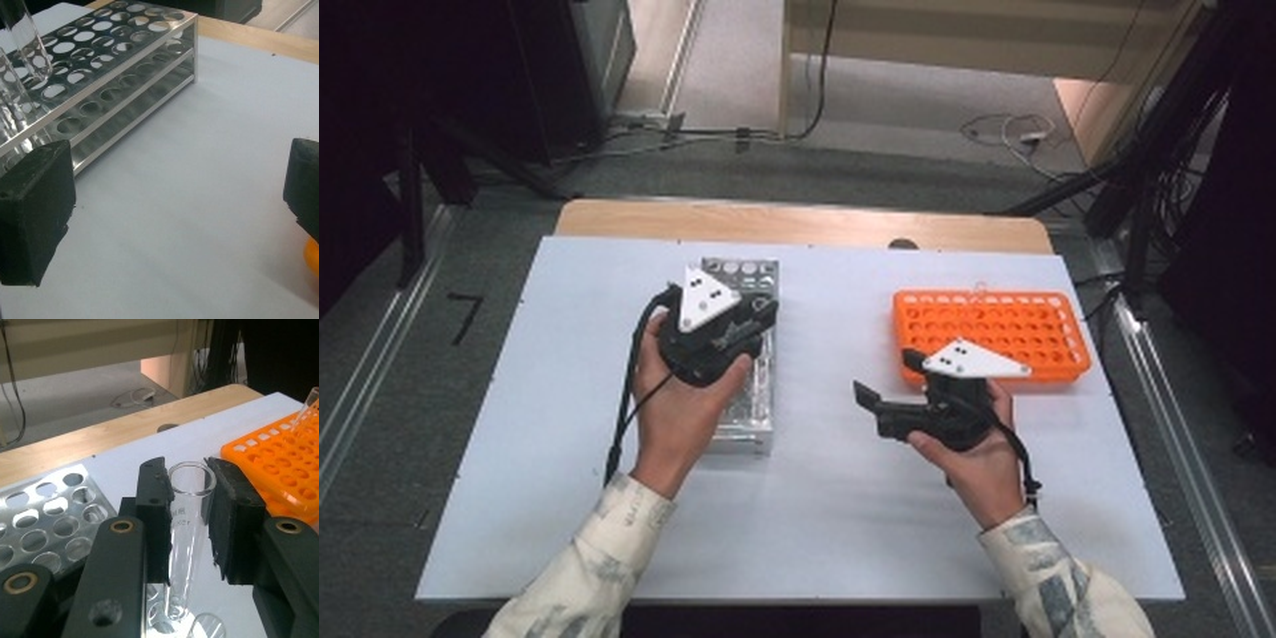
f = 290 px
Distance from camera to the metal rack at x=35, y=525: does it exceed 0.09m?
Yes

Distance, the spot at pixel x=7, y=493 to the metal rack at x=35, y=525 in m? Leave out the unit.
0.047

Need depth of the spot at pixel x=22, y=526 from the camera. Answer in m. Leave out the unit.
0.209

Estimate, in the real 3D scene, the distance from the spot at pixel x=242, y=390 to the spot at pixel x=22, y=526. Answer in m. Leave out the unit.
0.544

Depth to the spot at pixel x=117, y=556, please. Answer in m. Leave out the unit.
0.063

What depth would a depth sensor at the camera report for the spot at pixel x=117, y=430 in m? Leave out the unit.
0.484

Looking at this photo, what's the depth of the spot at pixel x=7, y=493 in m? Leave out the unit.
0.234

Between the spot at pixel x=25, y=336 and the spot at pixel x=45, y=423, how much farther out is the latter in m? Leave out the unit.
0.462

